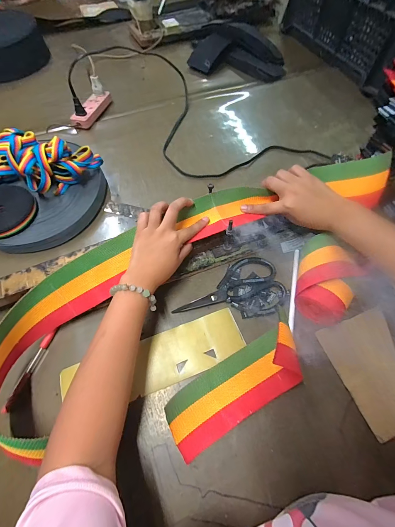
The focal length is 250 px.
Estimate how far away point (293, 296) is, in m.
0.430
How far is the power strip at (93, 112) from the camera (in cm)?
63.5
